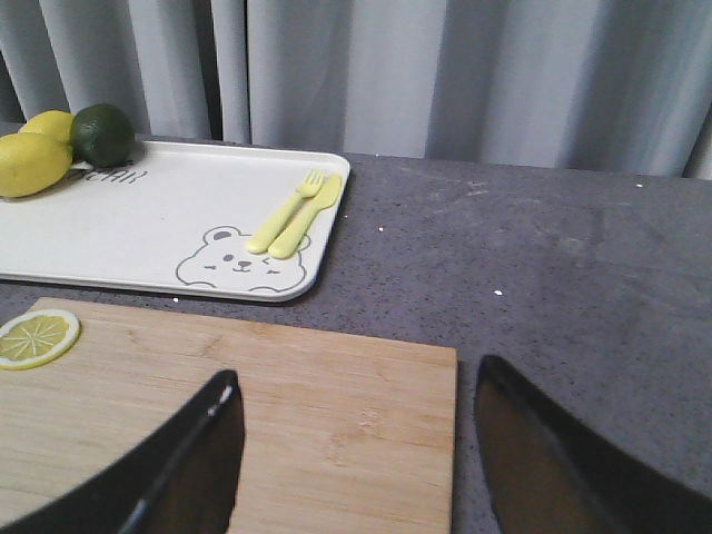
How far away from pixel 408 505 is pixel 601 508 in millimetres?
257

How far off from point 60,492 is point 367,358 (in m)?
0.197

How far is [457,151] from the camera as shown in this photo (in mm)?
698

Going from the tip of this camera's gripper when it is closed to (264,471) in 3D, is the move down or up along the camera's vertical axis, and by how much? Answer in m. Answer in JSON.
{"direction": "down", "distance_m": 0.092}

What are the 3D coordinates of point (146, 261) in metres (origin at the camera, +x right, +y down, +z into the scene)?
(-0.185, 0.007, 0.493)

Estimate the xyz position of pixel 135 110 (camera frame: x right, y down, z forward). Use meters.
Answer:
(-0.297, -0.196, 0.753)

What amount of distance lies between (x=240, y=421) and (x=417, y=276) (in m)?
0.386

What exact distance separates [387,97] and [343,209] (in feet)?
0.595

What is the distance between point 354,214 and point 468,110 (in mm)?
219

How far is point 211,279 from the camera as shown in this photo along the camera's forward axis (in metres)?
0.473

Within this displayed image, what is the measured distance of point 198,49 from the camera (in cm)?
67.3

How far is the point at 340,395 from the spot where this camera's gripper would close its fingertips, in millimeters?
247

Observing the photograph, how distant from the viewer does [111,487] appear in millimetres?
72

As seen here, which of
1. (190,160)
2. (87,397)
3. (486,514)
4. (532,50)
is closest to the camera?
(486,514)

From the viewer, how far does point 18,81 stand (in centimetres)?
74.0

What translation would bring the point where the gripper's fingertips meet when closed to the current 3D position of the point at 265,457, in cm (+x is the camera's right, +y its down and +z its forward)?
(-5.4, 8.6, 20.4)

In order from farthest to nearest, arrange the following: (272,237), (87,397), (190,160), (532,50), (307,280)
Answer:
(190,160), (532,50), (272,237), (307,280), (87,397)

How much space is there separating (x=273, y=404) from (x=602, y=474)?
0.300 m

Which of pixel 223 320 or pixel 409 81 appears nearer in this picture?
pixel 223 320

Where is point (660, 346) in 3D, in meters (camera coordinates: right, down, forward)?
(0.231, 0.069, 0.415)

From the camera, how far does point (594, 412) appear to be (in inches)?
14.45

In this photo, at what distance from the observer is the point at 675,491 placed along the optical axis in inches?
2.61

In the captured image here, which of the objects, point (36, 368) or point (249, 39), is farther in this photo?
point (249, 39)

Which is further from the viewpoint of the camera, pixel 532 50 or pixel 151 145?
pixel 151 145

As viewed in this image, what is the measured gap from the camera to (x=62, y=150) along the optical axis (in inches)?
23.18

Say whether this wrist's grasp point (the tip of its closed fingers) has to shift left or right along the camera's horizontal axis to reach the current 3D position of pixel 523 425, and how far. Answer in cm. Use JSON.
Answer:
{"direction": "right", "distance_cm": 2.4}

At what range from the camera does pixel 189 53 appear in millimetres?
664
